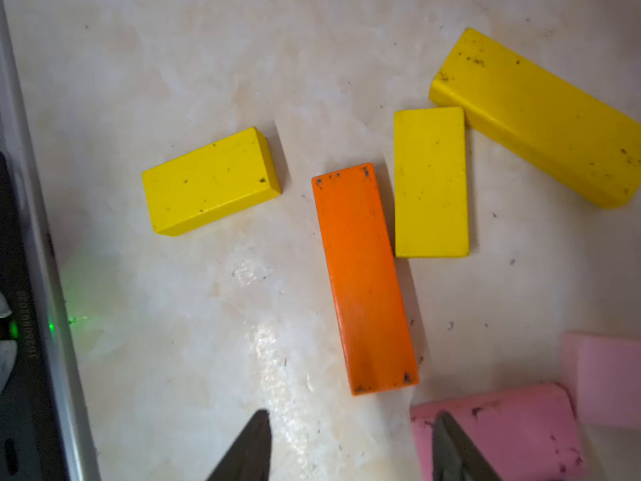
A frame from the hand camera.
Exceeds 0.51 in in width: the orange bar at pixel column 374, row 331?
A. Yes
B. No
A. Yes
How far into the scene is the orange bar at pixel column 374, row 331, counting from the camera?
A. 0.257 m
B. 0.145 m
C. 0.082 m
B. 0.145 m
